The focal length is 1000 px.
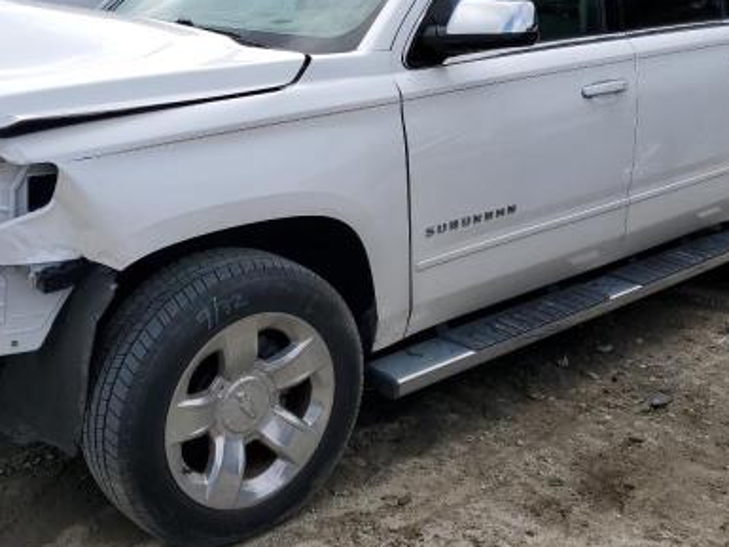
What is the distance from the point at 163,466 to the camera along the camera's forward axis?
9.22 feet

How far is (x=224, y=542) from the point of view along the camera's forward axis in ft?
10.0

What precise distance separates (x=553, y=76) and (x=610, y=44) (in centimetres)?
42

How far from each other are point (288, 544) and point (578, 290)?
170cm

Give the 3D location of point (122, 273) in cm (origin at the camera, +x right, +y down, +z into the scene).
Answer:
(-69, 0, 281)

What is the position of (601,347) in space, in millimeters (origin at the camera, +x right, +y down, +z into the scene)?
(1090, 337, 4674)

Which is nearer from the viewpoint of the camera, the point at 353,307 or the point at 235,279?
the point at 235,279

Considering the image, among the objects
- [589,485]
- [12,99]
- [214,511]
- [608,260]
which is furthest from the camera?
[608,260]

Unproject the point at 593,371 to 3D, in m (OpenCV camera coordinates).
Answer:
(0.99, 0.42, 4.41)

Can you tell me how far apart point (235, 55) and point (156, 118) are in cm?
39

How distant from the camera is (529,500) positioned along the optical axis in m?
3.40

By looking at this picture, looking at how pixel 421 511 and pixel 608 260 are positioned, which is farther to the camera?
pixel 608 260

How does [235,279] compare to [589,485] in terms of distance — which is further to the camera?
[589,485]

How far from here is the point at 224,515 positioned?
301 cm

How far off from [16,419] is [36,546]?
18.7 inches

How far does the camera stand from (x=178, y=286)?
2.77 metres

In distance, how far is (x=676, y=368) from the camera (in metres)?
4.48

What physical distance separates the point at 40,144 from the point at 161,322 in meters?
0.59

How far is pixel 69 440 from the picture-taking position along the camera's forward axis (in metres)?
2.76

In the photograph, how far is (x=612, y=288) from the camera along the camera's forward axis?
13.8ft

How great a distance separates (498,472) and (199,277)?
1.39m

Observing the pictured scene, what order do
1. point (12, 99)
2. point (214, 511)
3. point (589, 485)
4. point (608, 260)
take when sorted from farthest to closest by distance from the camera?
point (608, 260) → point (589, 485) → point (214, 511) → point (12, 99)

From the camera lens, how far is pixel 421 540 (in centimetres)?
316
